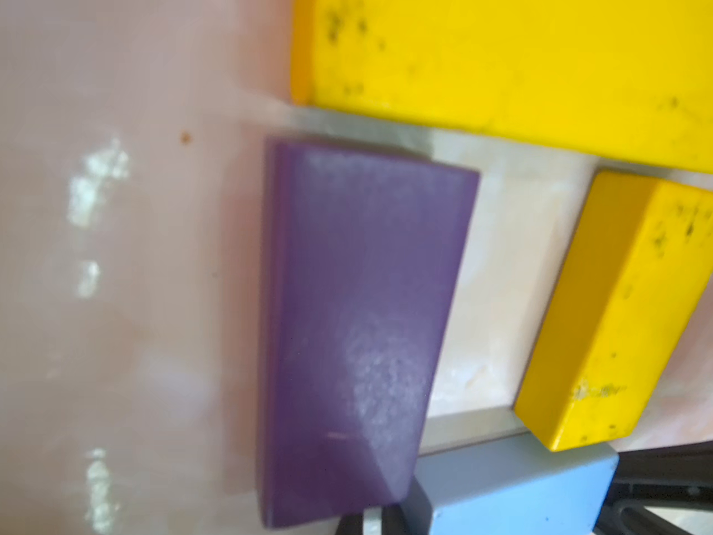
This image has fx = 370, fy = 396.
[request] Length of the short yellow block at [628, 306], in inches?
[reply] Around 2.3 inches.
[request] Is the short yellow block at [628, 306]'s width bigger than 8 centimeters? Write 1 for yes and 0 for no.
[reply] 0
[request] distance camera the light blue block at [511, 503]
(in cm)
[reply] Around 8.7 centimeters.
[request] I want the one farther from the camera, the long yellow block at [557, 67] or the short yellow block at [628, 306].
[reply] The short yellow block.
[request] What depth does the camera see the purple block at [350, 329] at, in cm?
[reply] Around 5.5 centimeters.
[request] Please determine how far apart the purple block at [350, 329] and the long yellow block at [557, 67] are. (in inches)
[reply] Around 1.7 inches.
